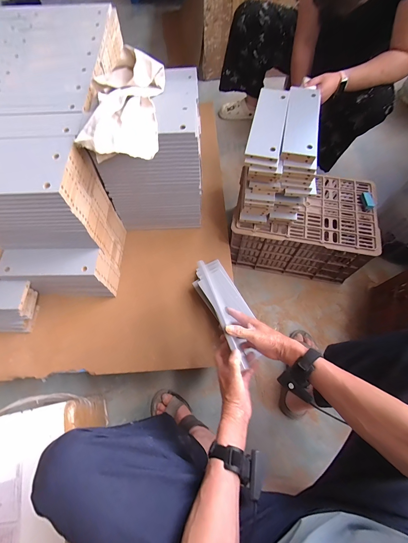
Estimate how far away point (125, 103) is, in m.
0.553
